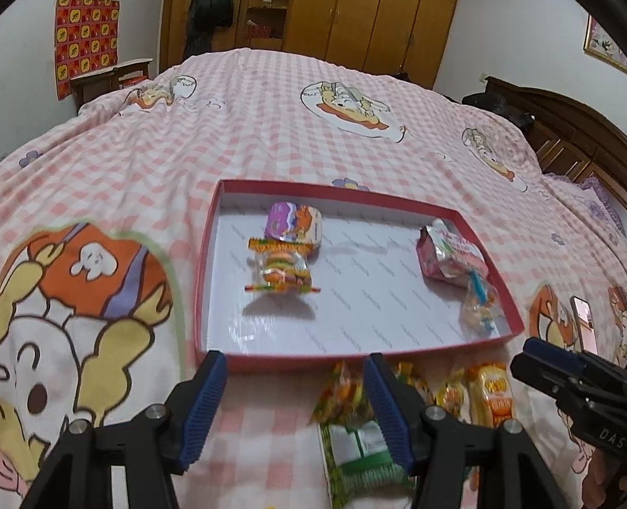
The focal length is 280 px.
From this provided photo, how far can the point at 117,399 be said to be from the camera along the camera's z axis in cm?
12.1

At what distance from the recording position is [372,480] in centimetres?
11.2

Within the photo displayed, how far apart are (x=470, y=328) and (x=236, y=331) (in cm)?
21.1

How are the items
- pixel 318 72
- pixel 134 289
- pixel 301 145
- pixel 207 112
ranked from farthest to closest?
pixel 318 72, pixel 207 112, pixel 301 145, pixel 134 289

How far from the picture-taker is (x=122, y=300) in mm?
163

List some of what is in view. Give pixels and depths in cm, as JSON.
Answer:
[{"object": "blurred green wrapper", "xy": [360, 466], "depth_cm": 11.8}]

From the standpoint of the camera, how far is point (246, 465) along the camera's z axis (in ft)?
0.40

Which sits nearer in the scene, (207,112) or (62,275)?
(62,275)

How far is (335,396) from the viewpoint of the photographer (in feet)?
0.48

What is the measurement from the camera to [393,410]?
0.245ft

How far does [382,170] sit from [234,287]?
33.1 centimetres

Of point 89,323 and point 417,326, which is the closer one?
point 89,323

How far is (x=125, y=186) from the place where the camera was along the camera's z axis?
25.6cm

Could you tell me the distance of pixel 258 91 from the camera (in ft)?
1.97

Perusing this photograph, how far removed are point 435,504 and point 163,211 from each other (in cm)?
27.2

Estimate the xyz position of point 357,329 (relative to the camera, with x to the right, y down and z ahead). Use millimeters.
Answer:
(33, 55, 203)

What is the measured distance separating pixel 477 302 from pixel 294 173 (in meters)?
0.26

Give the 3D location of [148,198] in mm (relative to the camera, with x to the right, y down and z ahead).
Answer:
(-164, -61, 243)
